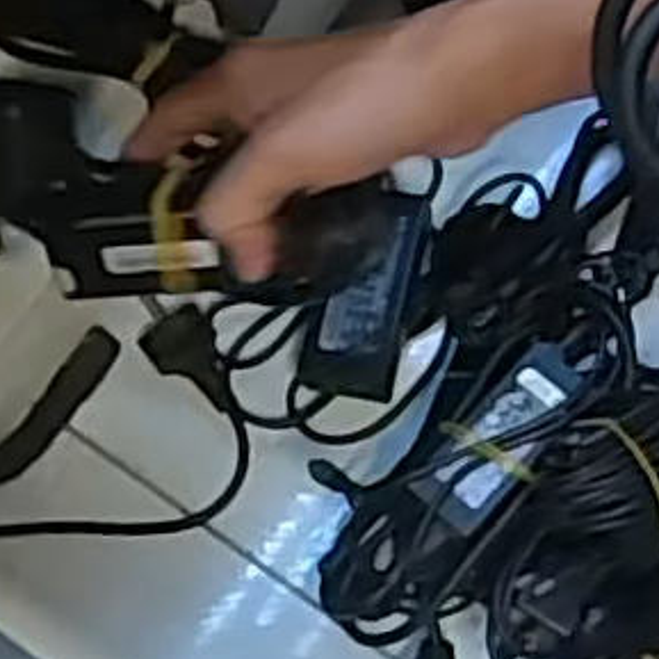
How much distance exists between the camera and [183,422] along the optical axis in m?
0.72

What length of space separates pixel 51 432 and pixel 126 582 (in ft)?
0.28

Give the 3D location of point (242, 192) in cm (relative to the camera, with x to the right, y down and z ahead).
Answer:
(-2.9, -4.6, 47.5)

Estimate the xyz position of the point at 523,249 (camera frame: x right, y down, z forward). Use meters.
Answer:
(0.098, -0.040, 0.710)

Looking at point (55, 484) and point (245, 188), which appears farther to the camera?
point (55, 484)

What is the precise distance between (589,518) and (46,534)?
280 millimetres

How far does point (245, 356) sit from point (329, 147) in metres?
0.27

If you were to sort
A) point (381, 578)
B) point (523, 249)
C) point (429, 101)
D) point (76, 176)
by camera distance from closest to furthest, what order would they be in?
point (429, 101) < point (76, 176) < point (381, 578) < point (523, 249)

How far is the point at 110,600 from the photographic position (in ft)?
2.32

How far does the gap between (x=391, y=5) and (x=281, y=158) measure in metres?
0.34

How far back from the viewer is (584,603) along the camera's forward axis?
0.62 m

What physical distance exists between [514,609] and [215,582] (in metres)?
0.16

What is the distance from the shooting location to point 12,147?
0.56 meters

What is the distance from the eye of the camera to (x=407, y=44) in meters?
0.47

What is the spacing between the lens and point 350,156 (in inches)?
18.61

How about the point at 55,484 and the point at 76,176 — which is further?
the point at 55,484

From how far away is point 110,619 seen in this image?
706 mm

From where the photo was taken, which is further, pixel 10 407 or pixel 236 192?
pixel 10 407

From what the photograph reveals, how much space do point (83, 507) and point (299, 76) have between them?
0.31m

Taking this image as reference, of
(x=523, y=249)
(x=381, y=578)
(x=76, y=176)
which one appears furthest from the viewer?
(x=523, y=249)

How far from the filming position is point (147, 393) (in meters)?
0.72

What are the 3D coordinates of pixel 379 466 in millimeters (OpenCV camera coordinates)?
(25, 68, 705)

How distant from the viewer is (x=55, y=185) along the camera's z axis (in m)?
0.57
